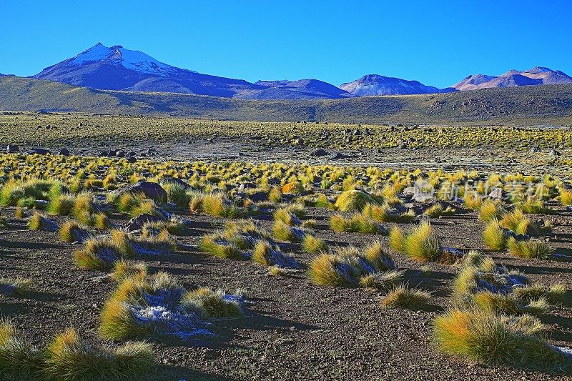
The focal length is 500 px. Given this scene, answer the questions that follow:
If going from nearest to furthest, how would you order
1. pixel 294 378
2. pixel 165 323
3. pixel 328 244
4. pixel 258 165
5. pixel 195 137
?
pixel 294 378 → pixel 165 323 → pixel 328 244 → pixel 258 165 → pixel 195 137

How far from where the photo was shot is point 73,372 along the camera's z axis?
3855 millimetres

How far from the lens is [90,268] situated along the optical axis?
7.18 metres

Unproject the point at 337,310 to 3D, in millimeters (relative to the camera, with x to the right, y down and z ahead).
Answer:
(600, 1391, 5734)

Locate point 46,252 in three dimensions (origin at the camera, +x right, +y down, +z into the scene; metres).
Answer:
(-3.91, 1.01, 8.07)

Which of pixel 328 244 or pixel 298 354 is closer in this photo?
pixel 298 354

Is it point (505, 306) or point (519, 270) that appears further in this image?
point (519, 270)

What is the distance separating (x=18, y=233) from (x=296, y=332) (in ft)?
22.8

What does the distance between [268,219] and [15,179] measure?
11886mm

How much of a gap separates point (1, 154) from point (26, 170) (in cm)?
1359

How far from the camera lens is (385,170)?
1090 inches

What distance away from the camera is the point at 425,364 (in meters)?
4.34

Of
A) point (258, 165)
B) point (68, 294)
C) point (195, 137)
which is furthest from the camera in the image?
point (195, 137)

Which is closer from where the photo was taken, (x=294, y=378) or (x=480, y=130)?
(x=294, y=378)

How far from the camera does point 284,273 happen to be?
7.26 metres

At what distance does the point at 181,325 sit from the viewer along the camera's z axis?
16.5ft

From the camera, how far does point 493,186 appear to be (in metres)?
19.0

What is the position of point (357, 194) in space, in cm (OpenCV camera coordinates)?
(208, 13, 1446)

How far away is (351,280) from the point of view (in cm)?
678

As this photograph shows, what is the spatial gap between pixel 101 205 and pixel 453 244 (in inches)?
360

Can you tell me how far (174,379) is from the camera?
13.1ft

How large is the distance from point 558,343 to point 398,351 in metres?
1.58

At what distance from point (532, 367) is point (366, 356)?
142 cm
